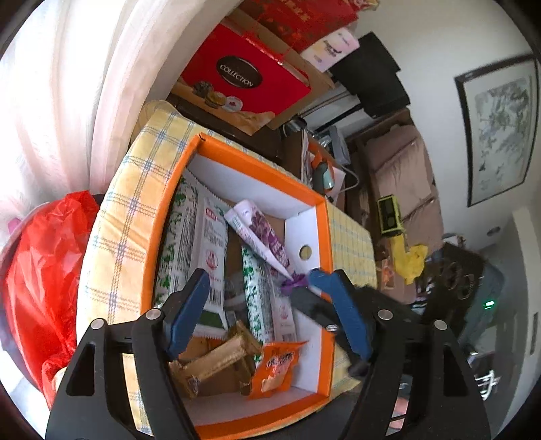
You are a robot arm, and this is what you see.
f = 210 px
In the comparison between pixel (321, 266) and pixel (247, 350), the closer to the camera is pixel (247, 350).
In this image, the depth of pixel (311, 224) is roughly 0.26 m.
Between pixel (247, 350) and pixel (311, 224), the distance is 0.17 m.
In camera coordinates, pixel (265, 138) has a depth of 0.66 m.
Measured from the camera, pixel (283, 335) is 0.20 m away.
